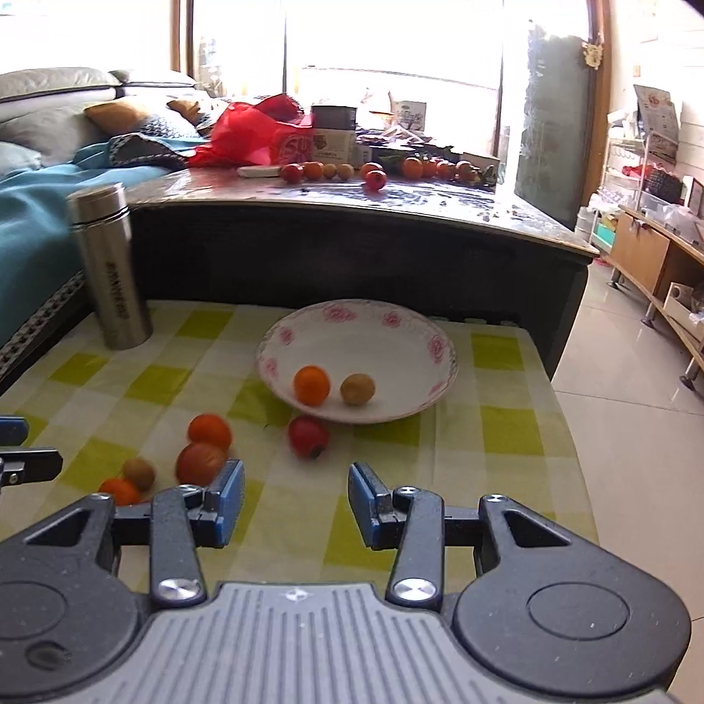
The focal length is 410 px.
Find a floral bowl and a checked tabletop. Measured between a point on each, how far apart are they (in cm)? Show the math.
Floral bowl: pixel (445, 355), depth ~ 35.8 cm
Checked tabletop: pixel (508, 427), depth ~ 31.6 cm
Gap across the image ~ 7.9 cm
Depth gap = 35.8 - 31.6 = 4.2 cm
Distance = sqrt(gap across the image**2 + depth gap**2) = sqrt(7.9**2 + 4.2**2) = 8.9 cm
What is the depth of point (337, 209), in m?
0.393
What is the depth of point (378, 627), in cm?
4.8
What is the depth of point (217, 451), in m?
0.278
